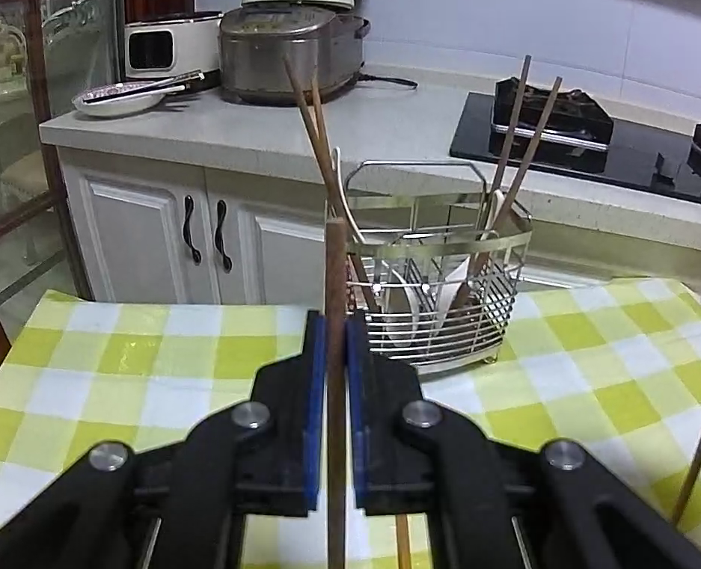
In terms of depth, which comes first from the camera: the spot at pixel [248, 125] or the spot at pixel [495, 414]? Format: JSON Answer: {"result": "spot at pixel [495, 414]"}
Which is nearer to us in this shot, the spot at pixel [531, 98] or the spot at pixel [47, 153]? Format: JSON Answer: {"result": "spot at pixel [531, 98]"}
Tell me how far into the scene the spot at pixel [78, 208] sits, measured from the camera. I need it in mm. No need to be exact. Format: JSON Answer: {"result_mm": 838}
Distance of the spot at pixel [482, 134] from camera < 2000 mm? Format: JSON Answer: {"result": true}
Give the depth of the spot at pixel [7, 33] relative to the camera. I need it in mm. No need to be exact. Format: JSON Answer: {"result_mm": 671}
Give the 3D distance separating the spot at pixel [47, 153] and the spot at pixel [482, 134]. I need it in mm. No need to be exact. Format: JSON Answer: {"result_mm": 985}
